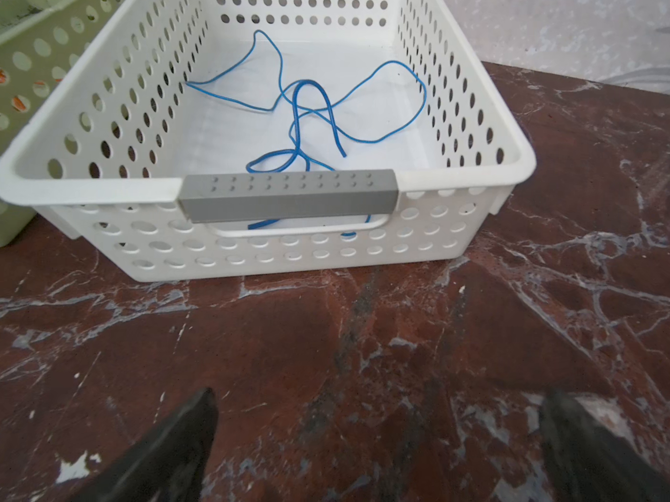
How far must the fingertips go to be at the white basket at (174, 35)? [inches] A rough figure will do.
11 inches
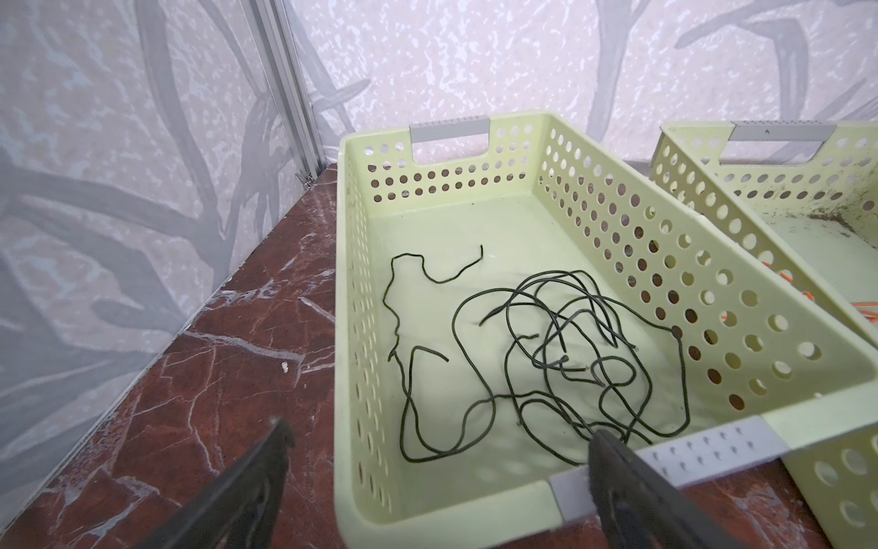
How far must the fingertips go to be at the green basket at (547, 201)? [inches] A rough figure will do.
12 inches
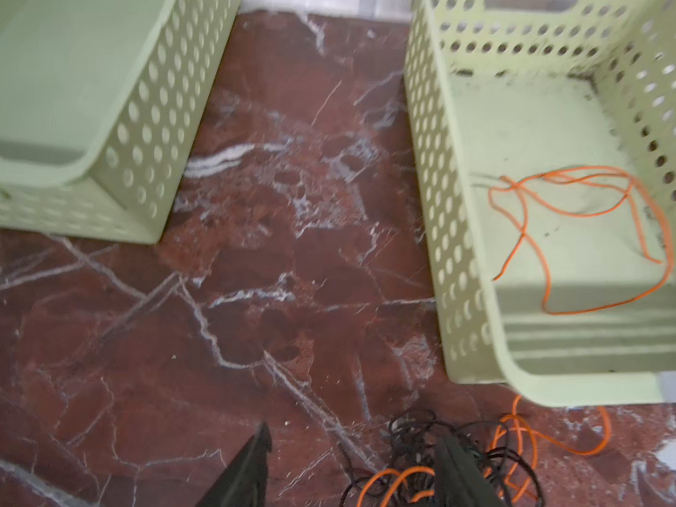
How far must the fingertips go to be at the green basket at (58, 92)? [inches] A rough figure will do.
14 inches
